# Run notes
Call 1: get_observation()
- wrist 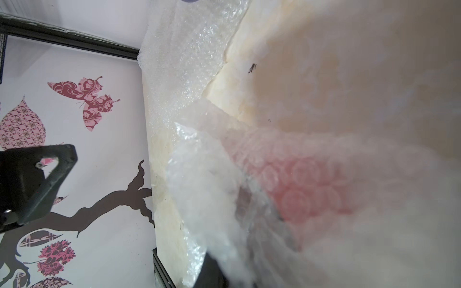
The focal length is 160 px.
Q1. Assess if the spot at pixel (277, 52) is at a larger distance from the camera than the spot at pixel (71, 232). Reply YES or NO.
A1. NO

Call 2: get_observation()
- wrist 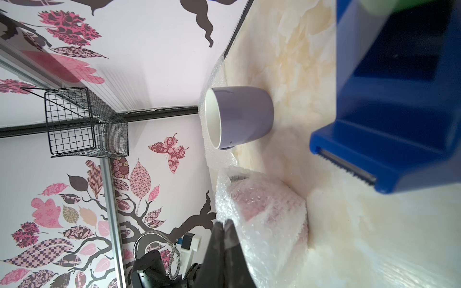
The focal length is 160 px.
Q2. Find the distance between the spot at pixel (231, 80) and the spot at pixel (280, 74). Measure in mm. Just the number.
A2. 177

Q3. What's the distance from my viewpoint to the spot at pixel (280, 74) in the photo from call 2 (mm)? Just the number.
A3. 217

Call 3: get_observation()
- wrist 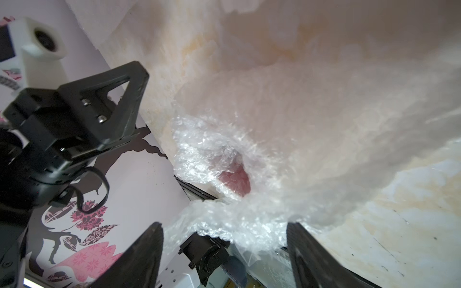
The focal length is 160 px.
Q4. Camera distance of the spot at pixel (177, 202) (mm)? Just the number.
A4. 671

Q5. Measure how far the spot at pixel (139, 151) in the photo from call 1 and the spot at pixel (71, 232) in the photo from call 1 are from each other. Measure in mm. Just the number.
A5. 297

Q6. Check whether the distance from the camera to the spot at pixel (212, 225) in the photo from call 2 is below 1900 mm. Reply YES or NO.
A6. YES

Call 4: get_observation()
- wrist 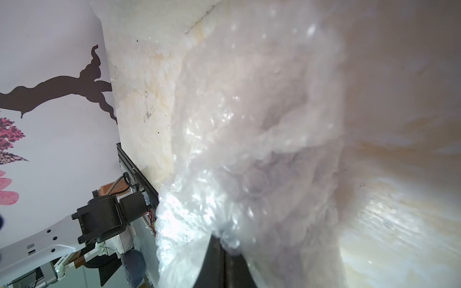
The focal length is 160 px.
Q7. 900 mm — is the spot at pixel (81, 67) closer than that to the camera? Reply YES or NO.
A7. YES

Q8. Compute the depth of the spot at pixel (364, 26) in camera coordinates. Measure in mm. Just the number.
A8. 93

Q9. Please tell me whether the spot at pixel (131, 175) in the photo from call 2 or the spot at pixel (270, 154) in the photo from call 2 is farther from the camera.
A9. spot at pixel (131, 175) in the photo from call 2

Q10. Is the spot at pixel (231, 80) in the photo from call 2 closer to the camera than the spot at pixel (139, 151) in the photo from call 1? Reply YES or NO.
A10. YES

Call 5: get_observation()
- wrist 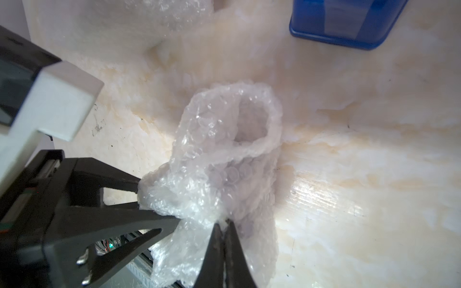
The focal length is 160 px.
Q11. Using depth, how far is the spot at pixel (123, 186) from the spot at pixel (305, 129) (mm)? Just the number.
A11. 171

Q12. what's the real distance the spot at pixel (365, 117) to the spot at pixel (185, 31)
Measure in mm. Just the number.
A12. 195

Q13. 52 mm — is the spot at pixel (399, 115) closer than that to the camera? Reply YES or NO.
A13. NO

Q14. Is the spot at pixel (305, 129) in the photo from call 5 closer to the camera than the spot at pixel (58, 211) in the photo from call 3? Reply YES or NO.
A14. YES

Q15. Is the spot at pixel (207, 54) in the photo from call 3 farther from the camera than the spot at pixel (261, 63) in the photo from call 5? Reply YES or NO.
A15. YES

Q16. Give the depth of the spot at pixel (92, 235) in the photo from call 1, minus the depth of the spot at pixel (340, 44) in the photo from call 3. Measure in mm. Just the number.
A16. 421

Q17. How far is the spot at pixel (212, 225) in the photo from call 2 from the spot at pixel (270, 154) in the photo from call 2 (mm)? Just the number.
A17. 689

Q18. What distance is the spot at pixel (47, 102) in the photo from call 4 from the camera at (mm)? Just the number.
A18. 477

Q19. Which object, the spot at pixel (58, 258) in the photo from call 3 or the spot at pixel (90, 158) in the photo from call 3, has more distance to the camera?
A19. spot at pixel (58, 258) in the photo from call 3

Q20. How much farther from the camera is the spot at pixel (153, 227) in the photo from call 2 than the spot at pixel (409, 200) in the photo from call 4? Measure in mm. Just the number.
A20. 648

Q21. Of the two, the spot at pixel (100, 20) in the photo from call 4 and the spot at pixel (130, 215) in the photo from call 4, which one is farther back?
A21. spot at pixel (100, 20) in the photo from call 4

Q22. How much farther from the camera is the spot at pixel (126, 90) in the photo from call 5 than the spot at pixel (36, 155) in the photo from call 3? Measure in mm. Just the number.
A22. 115

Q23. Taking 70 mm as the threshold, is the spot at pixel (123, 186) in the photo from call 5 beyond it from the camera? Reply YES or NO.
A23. YES

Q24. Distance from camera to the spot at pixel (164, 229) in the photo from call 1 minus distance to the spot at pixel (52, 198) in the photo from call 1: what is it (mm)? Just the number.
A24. 332

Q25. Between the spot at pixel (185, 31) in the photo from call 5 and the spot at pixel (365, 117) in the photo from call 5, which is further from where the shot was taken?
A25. spot at pixel (185, 31) in the photo from call 5

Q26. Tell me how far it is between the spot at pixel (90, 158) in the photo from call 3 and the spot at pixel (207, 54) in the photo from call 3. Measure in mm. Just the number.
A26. 163

